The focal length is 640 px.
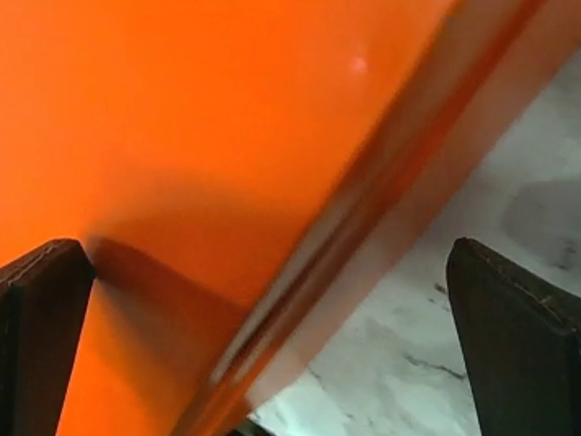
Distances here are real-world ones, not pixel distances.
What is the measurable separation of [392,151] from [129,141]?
57 millimetres

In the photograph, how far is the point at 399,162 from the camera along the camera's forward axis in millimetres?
111

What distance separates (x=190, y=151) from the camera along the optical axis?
0.119 meters

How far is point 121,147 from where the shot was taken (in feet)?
0.437

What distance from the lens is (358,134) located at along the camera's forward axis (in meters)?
0.093

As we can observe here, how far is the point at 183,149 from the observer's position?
120 mm

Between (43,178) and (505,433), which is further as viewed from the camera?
(43,178)

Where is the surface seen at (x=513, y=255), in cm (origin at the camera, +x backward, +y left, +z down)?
(-16.3, -5.6, 0.9)

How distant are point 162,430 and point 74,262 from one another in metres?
0.044

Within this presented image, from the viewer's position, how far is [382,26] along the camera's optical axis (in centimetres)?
8.7

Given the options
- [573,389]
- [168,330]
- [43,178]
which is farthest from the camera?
[43,178]

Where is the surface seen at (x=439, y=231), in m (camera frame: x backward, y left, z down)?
(-0.174, -0.040, 0.003)

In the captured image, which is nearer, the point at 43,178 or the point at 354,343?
the point at 43,178

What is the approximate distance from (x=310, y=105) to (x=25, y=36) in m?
0.087

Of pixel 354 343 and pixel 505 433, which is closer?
pixel 505 433

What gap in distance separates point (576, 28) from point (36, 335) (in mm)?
121

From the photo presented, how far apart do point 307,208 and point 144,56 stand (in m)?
0.047

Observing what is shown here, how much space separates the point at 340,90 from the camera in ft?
0.307

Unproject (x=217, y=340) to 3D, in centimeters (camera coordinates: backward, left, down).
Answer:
(-12.7, 1.4, 2.4)

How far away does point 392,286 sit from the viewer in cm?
19.1

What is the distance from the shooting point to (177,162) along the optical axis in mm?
122

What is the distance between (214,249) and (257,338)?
24 millimetres

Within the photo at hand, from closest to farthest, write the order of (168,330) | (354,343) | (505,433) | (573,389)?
1. (573,389)
2. (505,433)
3. (168,330)
4. (354,343)
